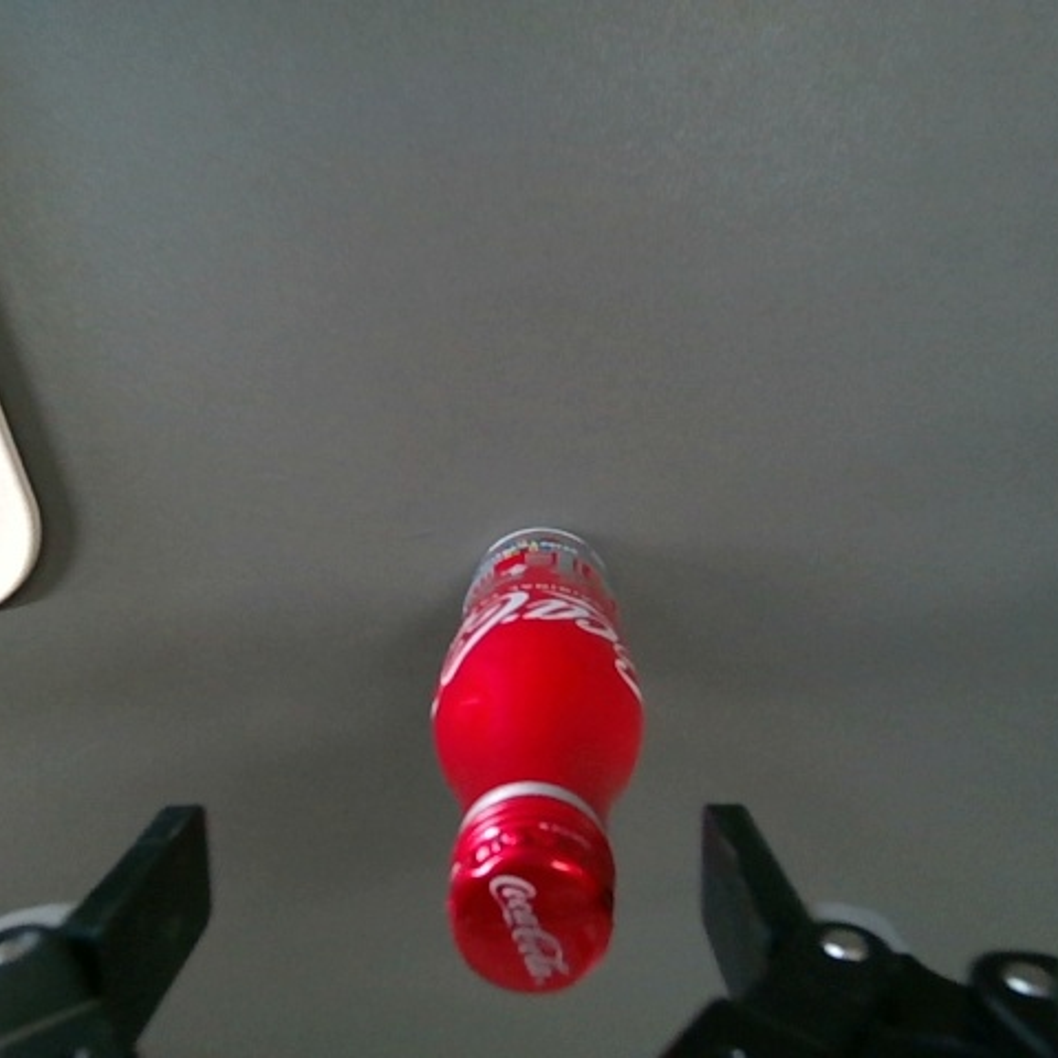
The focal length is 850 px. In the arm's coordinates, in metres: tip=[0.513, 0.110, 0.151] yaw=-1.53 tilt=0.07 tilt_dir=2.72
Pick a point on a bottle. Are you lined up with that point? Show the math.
Bottle: at (536, 715)
Going straight down, the gripper lands at: (456, 763)
Gap right in the image ~ 0.017 m
Gap up in the image ~ 0.009 m
Image right, in the arm's axes = (cos(yaw), sin(yaw)) = (cos(-1.53), sin(-1.53)) = (0.041, -0.999)
Image up, in the arm's axes = (-sin(yaw), cos(yaw)) = (0.999, 0.041)
Move = gap right * image right + gap up * image up = 0.017 * (0.041, -0.999) + 0.009 * (0.999, 0.041) = (0.010, -0.017) m
New position = tip + move = (0.513, 0.110) + (0.010, -0.017) = (0.523, 0.093) m
Length of the move = sqrt(0.010**2 + (-0.017)**2) = 0.01972 m
Lined up (within 0.02 m)? 0.01972 < 0.02, so yes
